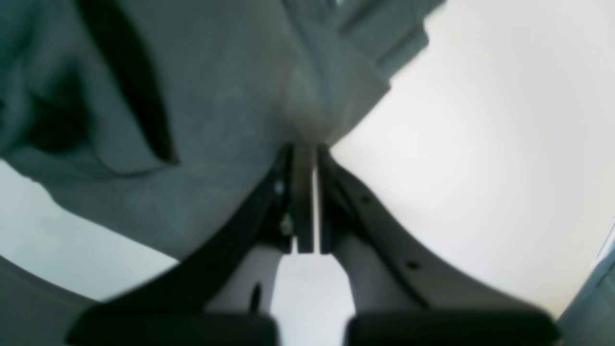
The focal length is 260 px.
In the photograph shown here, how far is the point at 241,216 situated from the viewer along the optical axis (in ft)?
0.249

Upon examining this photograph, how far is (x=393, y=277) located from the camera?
5.6cm

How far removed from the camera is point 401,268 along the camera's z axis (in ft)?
0.185

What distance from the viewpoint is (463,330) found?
1.45 inches

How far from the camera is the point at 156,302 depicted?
4.7 cm

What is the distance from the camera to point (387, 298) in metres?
0.060

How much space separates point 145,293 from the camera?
49 mm

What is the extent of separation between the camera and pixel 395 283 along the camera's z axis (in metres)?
0.055

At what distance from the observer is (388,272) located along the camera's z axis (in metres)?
0.058
